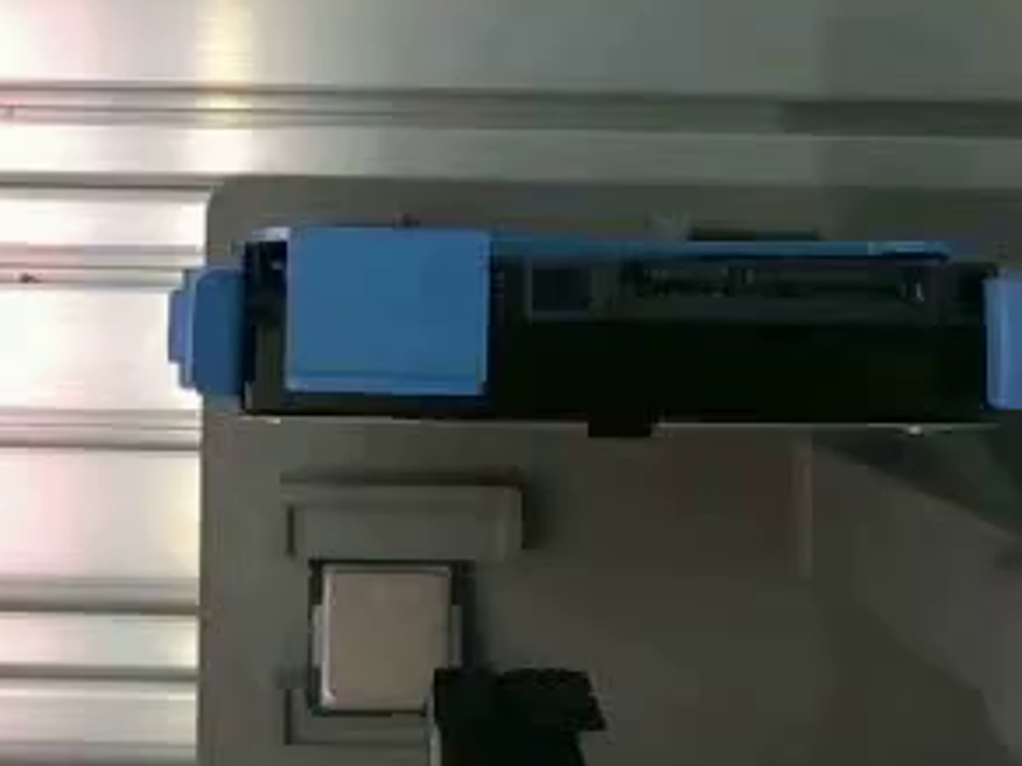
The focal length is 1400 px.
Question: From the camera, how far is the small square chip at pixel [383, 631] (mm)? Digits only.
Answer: 318

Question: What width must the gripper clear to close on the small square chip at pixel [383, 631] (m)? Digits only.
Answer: 0.032

